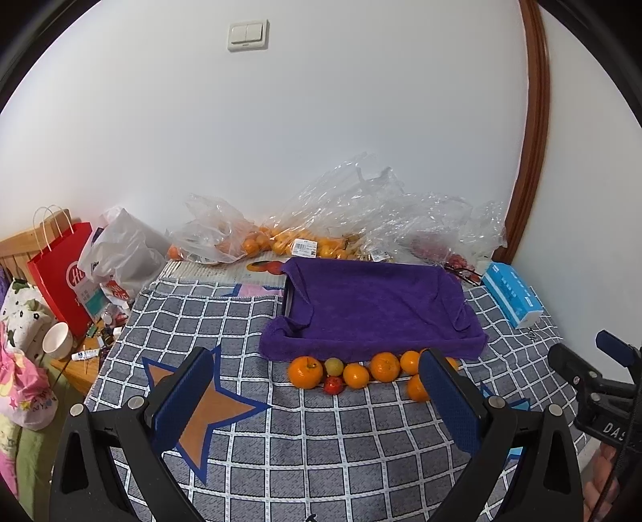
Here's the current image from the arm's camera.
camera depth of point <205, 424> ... 23.3 cm.
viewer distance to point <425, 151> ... 50.5 cm.
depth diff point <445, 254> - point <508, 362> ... 18.3 cm.
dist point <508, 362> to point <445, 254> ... 27.3 cm.
